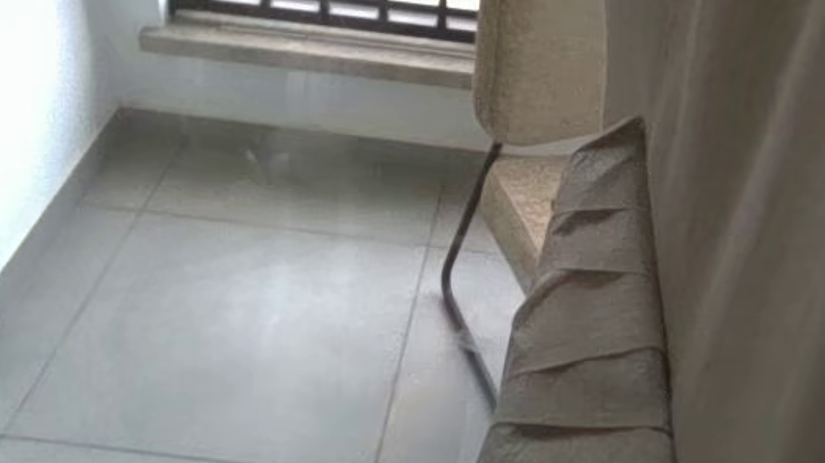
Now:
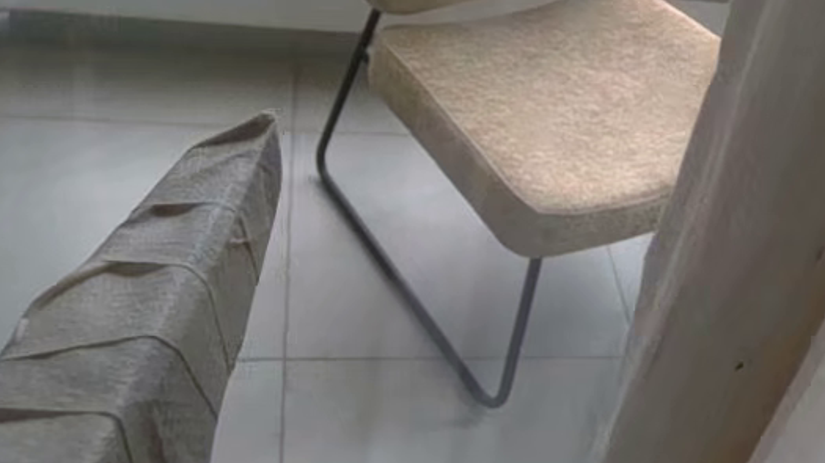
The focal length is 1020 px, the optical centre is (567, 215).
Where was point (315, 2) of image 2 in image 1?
[459, 121]
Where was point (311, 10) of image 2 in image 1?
[456, 128]
